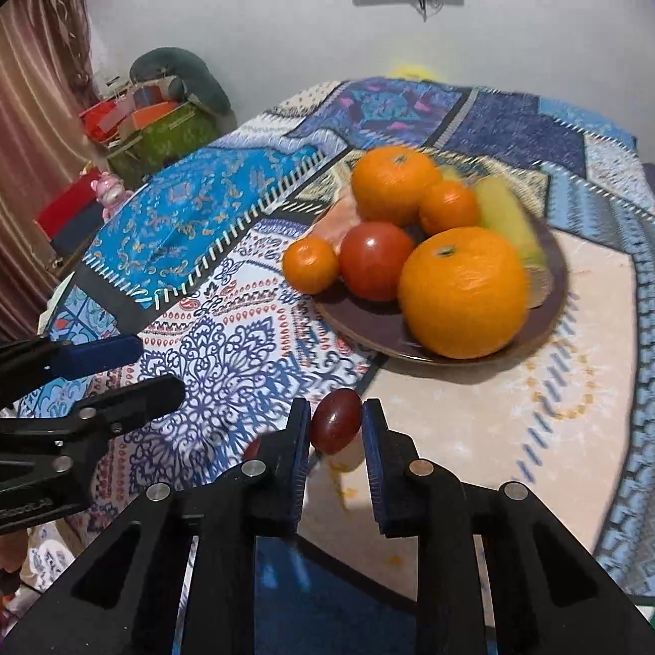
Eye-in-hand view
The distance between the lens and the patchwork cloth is 19.8 cm.
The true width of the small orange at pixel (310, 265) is 3.2 cm.
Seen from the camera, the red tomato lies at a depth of 16.5 cm.
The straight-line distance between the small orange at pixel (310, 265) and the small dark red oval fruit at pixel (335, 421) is 9.3 cm.
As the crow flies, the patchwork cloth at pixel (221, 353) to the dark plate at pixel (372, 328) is 10.0 cm.
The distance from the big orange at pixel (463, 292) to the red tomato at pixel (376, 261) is 5.9 cm.
